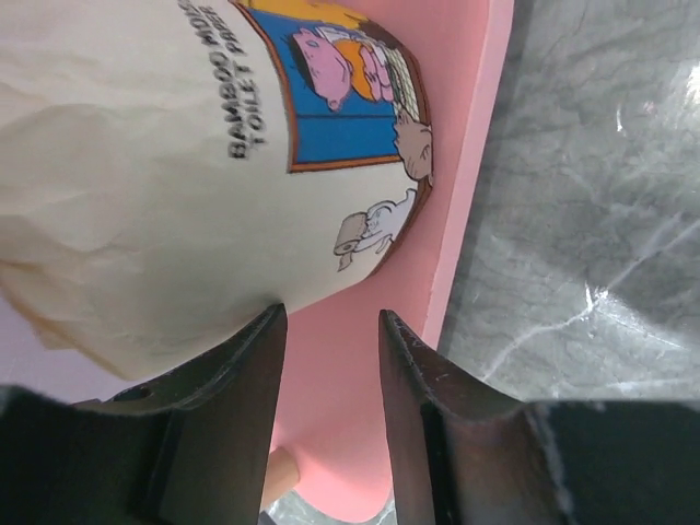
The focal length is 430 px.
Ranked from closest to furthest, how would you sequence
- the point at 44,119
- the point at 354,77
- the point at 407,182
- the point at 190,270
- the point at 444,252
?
1. the point at 44,119
2. the point at 190,270
3. the point at 354,77
4. the point at 407,182
5. the point at 444,252

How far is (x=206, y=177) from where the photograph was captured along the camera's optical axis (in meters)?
0.097

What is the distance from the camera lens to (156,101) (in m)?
0.089

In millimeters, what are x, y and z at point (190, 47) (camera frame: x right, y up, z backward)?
(-35, 48, -94)

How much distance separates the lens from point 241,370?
0.090 m

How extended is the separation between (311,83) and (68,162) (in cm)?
6.2

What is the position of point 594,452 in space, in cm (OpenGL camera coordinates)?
(1.8, -1.4, -3.1)

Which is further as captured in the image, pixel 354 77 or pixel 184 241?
pixel 354 77

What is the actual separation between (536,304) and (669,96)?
0.086 metres

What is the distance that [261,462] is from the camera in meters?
0.110

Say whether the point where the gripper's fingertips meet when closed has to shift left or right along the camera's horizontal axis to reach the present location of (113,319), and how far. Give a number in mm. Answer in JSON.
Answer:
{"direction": "left", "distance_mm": 51}

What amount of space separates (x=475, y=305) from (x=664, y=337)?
0.240 ft

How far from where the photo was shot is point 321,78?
0.118 meters

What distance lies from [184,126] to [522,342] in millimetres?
160

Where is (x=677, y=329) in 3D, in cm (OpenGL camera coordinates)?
(11.2, -2.2, -14.3)

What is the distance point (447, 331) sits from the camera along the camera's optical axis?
215 millimetres

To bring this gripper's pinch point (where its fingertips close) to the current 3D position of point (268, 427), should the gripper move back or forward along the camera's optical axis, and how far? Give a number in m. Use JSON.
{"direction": "back", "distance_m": 0.032}

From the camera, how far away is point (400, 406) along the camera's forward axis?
0.081 metres

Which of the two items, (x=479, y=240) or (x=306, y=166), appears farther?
(x=479, y=240)

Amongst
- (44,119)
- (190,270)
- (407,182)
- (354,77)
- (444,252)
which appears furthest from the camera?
(444,252)

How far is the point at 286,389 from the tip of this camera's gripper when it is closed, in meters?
0.165

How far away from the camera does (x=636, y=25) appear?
0.131 m

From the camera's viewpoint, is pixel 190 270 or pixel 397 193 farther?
pixel 397 193

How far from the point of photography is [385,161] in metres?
0.137

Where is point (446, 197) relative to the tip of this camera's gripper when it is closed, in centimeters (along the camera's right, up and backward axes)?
(4.4, 4.4, -1.5)

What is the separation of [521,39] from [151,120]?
0.134 metres
